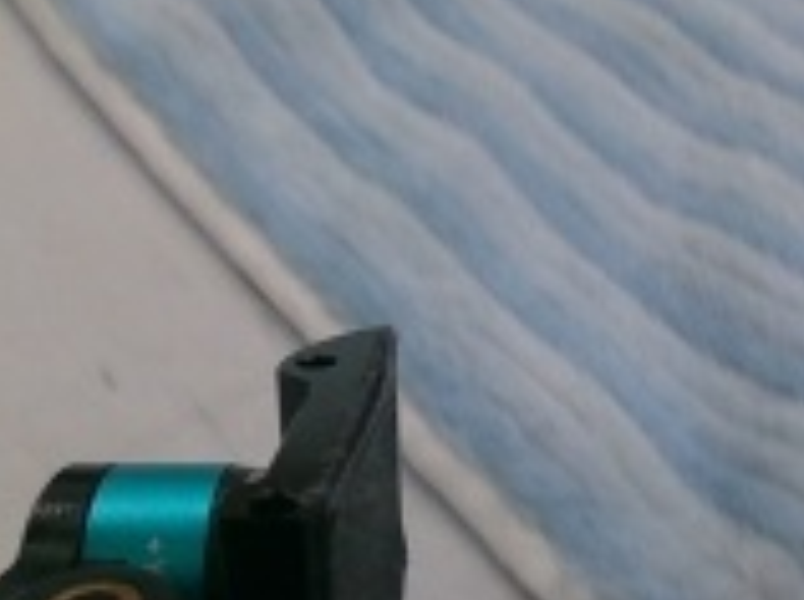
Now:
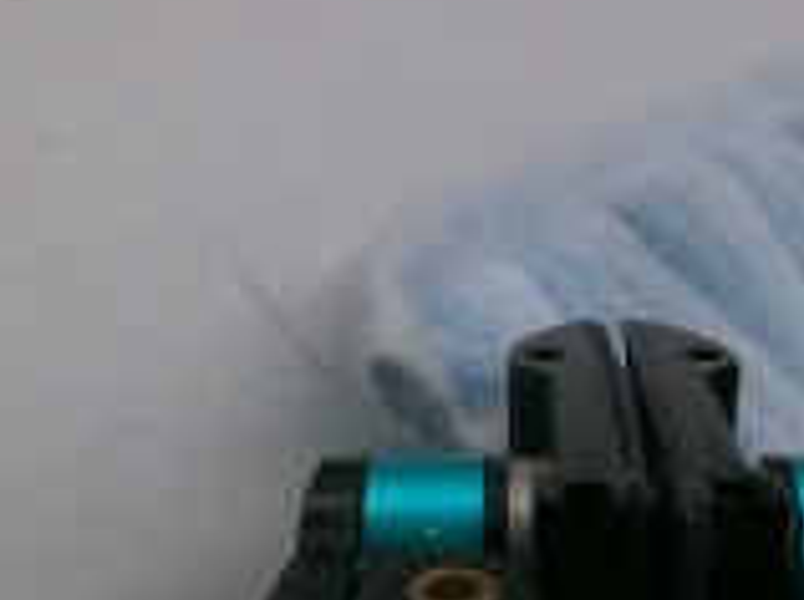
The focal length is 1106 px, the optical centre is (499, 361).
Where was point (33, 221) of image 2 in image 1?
[45, 40]
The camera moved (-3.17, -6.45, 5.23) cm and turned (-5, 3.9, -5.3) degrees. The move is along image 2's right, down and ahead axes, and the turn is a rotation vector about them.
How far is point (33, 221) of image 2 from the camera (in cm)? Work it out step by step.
Same point in image 1: (45, 40)
Lens distortion: small
Without the rotation = (45, 40) rotated by (5, -3.9, 5.3) degrees = (-23, -127)
Parallax in y = -127 - 221 = -348 px
Pixels from centre = -127 - 361 = -488 px
Depth = (focal length * move down - pixels from centre * move ahead) / parallax = (1106 * (-6.45) - (-488) * 5.23) / (-348) = (-7133.7 - (-2552.24)) / (-348) = -4581.46 / (-348) = 13.2 cm
